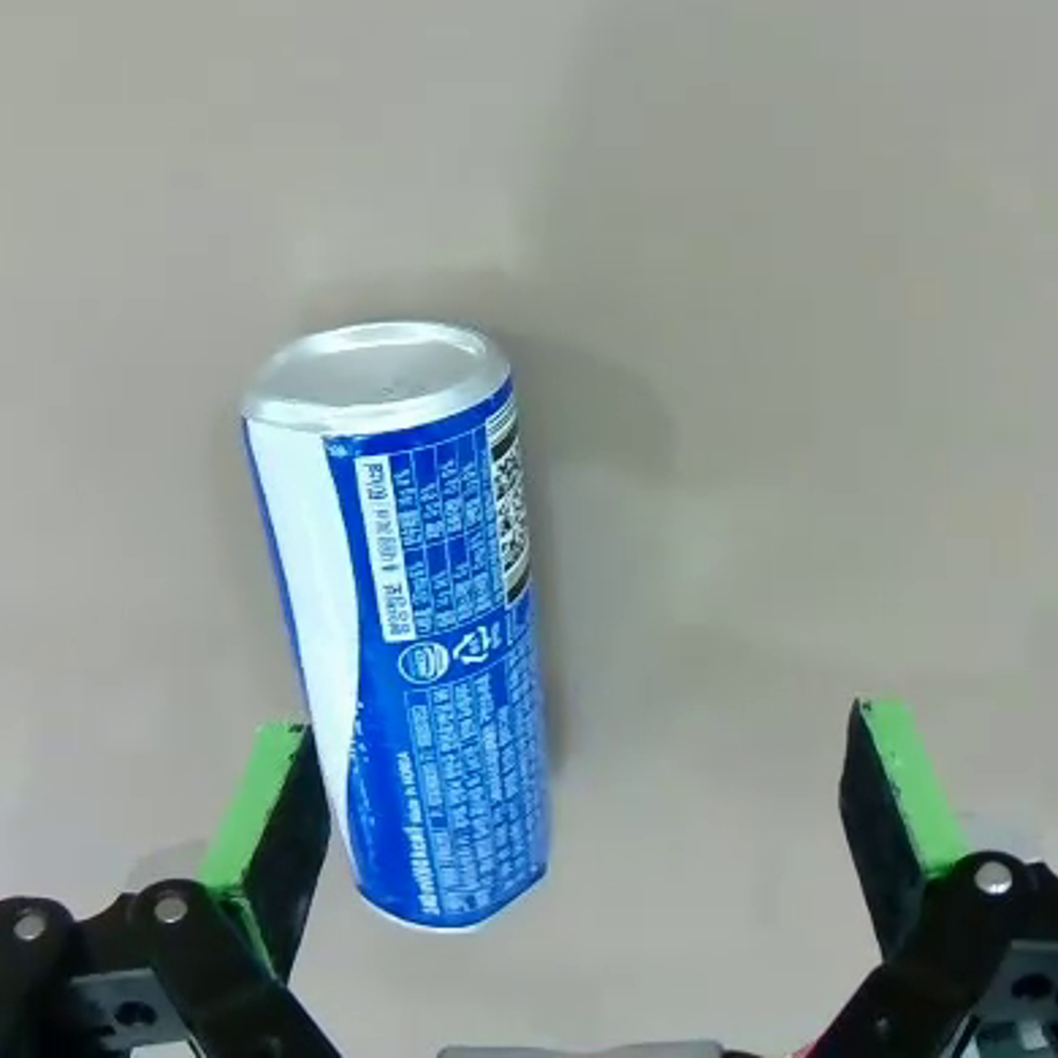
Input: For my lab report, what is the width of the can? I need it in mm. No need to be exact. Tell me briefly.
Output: 46 millimeters, roughly.
